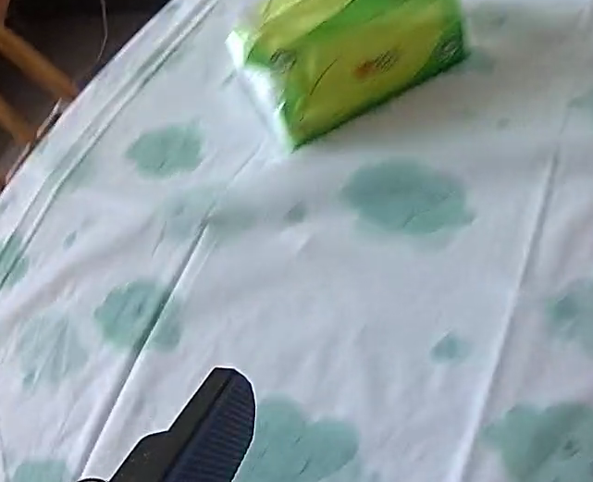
Along the camera's viewing axis, pixel <209, 332> is 29.8 centimeters out.
Out of pixel <469, 219> and pixel <301, 25>, the one further from the camera is pixel <301, 25>.
From the camera's viewpoint, the farther of pixel <28, 83> and pixel <498, 159> is pixel <28, 83>.
Compared with pixel <248, 456>, pixel <515, 93> is farther from the lens by 7.3 centimeters.
